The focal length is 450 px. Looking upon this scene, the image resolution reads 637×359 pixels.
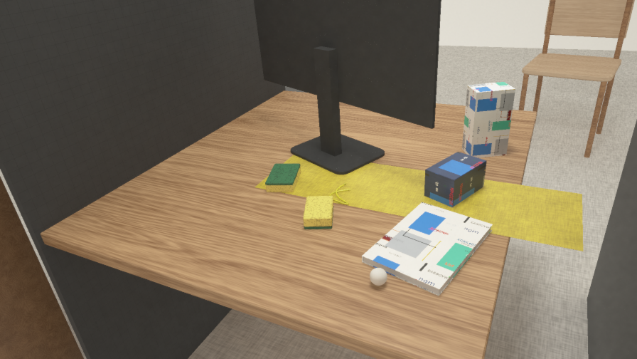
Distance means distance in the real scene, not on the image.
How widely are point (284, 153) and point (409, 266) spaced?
0.577m

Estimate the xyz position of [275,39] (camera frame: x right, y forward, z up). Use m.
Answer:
(-0.118, 1.227, 0.382)

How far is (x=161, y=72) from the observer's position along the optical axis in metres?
1.185

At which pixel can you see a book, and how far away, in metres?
(428, 247), 0.796 metres

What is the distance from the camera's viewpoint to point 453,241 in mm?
807

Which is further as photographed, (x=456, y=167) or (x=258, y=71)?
(x=258, y=71)

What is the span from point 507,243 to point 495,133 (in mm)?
369

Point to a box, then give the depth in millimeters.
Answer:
[454, 179], 902 millimeters

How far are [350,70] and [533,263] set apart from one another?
1205 mm

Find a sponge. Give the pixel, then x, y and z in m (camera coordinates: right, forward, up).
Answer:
(318, 212), at (0.001, 0.899, -0.066)

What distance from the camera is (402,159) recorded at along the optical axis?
1.146 m

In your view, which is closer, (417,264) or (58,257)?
(417,264)

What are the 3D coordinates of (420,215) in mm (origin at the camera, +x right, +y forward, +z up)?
(202, 887, -71)

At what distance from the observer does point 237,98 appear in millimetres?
1496

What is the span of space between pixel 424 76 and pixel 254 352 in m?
1.059

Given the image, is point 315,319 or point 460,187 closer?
point 315,319

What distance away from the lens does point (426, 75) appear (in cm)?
88.3

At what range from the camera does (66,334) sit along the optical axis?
4.147 feet

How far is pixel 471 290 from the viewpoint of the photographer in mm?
715

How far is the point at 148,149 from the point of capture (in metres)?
1.189
